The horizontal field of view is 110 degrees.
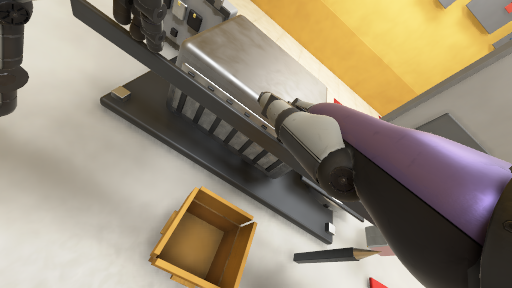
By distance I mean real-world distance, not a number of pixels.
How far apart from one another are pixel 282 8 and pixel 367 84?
280.8 centimetres

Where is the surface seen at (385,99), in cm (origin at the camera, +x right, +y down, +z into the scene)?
(342.4, -117.6, 475.9)

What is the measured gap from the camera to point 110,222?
36.8 cm

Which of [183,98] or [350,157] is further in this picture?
[183,98]

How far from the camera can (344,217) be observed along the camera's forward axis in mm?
755

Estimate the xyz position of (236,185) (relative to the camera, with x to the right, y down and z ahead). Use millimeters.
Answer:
(-58, 124, 537)

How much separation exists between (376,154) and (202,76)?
0.398m

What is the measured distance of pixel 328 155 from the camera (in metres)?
0.127

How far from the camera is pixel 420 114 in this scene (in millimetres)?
1348

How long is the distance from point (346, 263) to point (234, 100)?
67.6cm

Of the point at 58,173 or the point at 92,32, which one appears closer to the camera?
the point at 58,173

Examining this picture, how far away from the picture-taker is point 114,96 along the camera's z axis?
465 millimetres

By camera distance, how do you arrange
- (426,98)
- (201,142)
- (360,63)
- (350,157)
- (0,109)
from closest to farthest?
1. (350,157)
2. (0,109)
3. (201,142)
4. (426,98)
5. (360,63)

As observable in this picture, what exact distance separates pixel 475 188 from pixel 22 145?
61.6cm

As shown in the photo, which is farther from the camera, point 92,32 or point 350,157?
point 92,32

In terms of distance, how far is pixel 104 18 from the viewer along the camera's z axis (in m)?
0.295

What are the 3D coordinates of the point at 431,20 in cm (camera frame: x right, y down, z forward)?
(349.6, -246.0, 358.6)

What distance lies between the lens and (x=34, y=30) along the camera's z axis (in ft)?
1.577

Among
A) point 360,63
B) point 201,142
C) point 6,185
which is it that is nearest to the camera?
point 6,185

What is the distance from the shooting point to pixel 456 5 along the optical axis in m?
3.360

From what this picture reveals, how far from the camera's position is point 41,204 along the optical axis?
1.087 feet

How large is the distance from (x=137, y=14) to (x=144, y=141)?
0.307m

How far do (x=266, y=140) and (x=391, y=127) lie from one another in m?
0.268
